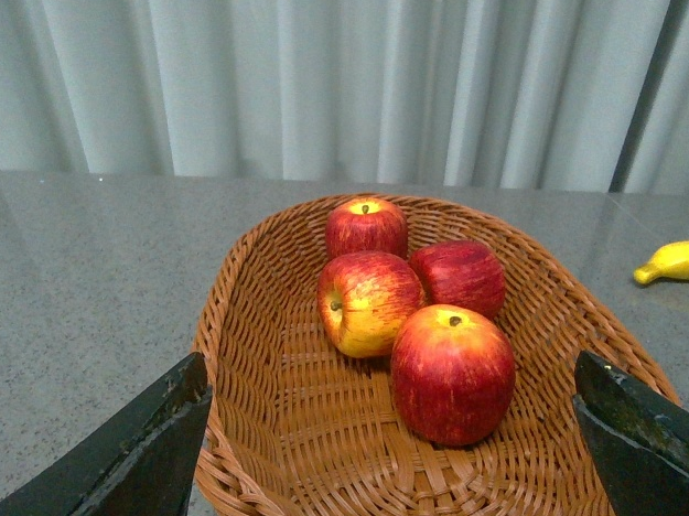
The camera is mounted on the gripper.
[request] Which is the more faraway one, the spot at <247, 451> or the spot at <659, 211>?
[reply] the spot at <659, 211>
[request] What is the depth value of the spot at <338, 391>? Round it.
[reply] 11 inches
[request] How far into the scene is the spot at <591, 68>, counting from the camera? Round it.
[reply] 23 inches
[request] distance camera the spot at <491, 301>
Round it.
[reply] 12 inches
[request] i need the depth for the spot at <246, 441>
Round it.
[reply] 8 inches
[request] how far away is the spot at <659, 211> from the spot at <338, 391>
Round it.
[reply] 22 inches
